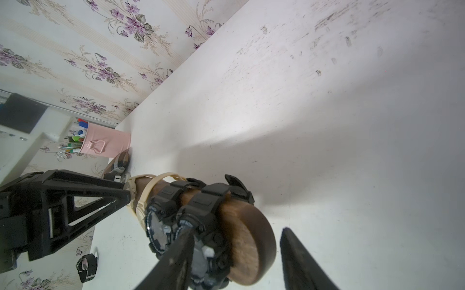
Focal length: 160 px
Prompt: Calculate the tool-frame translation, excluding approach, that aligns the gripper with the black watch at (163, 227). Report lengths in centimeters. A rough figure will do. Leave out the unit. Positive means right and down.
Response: -6, 4

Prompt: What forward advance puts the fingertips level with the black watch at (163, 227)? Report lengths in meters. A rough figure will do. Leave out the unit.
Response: 0.04

